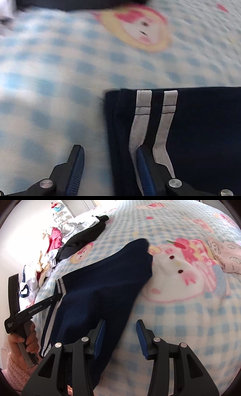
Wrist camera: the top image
**Question:** Determine whether the navy trousers @ <227, 132> is positioned at a distance of less than 300 mm from the camera.
**Answer:** yep

**Question:** Determine whether the checked blanket @ <32, 85> is positioned at a distance of less than 200 mm from the camera.
**Answer:** yep

**Question:** Determine whether point <28, 47> is positioned at a distance of less than 72 mm from the camera.
**Answer:** nope

**Question:** Determine whether point <11, 187> is positioned at a distance of less than 150 mm from the camera.
**Answer:** yep

**Question:** Determine whether point <127, 160> is positioned at a distance of less than 50 mm from the camera.
**Answer:** nope

**Question:** Determine whether point <226, 23> is positioned at a distance of less than 800 mm from the camera.
**Answer:** yep

